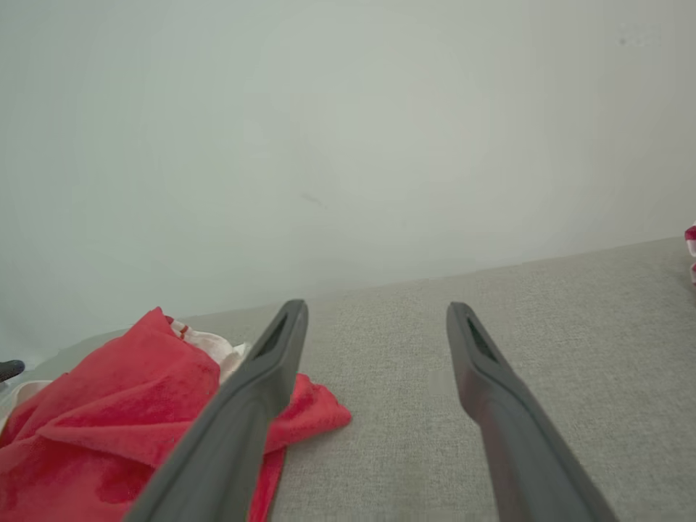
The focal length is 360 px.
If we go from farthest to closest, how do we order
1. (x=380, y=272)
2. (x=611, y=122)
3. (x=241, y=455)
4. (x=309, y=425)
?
(x=380, y=272) > (x=611, y=122) > (x=309, y=425) > (x=241, y=455)

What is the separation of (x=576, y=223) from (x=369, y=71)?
16.93 inches

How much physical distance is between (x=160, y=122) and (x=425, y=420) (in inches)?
27.10

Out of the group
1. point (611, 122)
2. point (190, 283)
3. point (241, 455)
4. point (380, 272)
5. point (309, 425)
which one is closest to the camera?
point (241, 455)

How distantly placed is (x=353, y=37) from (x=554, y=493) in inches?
23.94

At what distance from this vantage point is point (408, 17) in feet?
1.650

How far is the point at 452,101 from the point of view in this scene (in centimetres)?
53.9

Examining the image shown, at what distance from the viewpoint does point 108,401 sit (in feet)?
0.708

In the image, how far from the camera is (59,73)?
0.669m

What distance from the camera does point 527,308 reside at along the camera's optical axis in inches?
11.53

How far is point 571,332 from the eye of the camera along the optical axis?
0.250 m

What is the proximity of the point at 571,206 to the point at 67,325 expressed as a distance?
4.105ft

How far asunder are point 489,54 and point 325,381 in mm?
504

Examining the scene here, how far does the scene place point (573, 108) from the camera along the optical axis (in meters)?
0.501

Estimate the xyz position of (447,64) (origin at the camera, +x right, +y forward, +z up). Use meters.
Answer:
(0.149, 0.517, 0.293)

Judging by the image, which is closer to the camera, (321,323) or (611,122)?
(321,323)

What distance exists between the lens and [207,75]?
0.611 metres

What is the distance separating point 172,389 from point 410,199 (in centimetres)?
49.7

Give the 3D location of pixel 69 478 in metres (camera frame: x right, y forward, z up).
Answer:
(-0.150, 0.198, -0.118)

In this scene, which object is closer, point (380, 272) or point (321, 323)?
point (321, 323)

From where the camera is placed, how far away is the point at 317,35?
21.39 inches

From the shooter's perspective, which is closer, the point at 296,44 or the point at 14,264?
the point at 296,44

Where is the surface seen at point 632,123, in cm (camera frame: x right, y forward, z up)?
(42.8, 48.9, 20.8)
